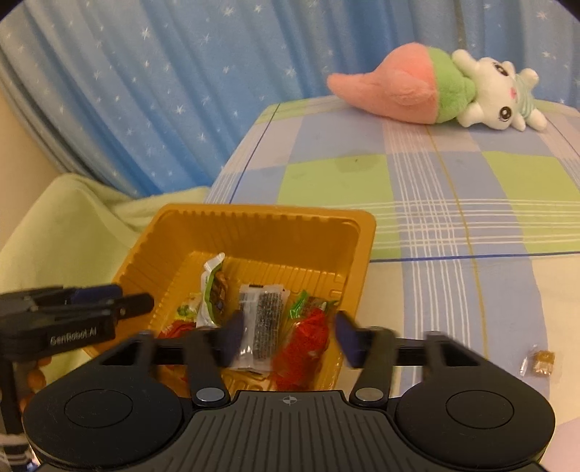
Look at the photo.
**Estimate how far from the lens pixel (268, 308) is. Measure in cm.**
24.3 cm

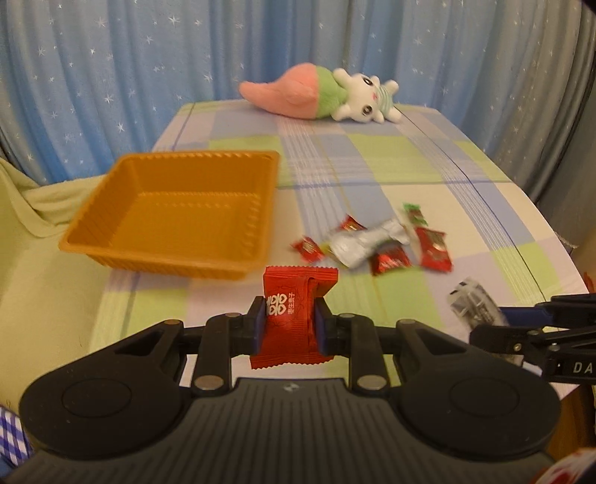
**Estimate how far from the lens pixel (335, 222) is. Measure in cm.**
39.1 cm

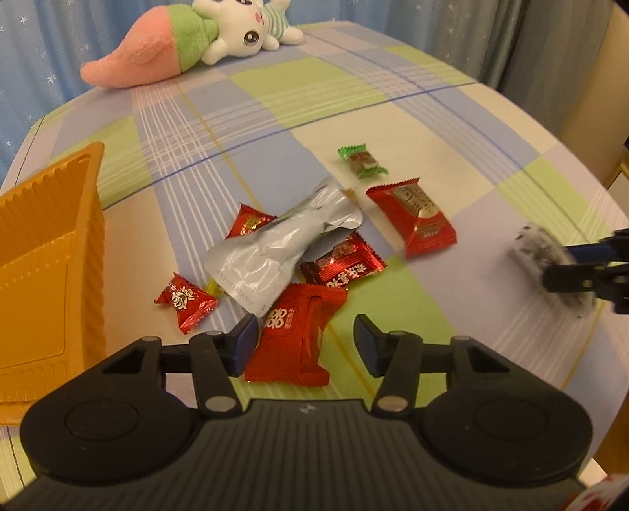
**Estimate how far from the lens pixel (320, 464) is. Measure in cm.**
4.1 cm

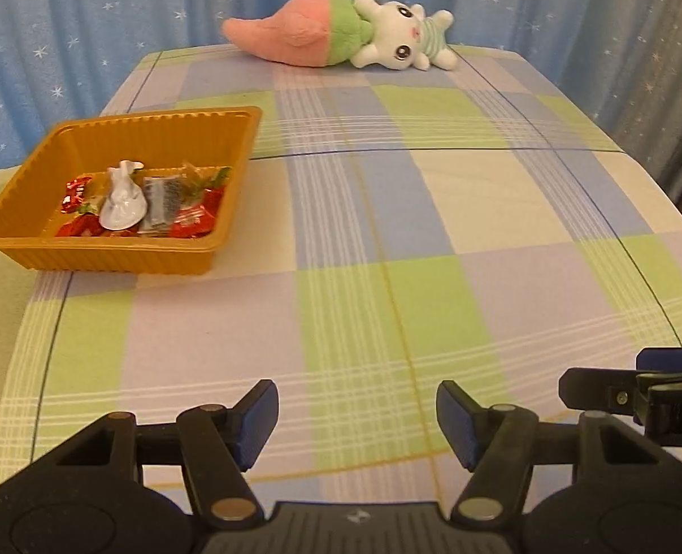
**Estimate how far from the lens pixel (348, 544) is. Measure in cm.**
5.0 cm

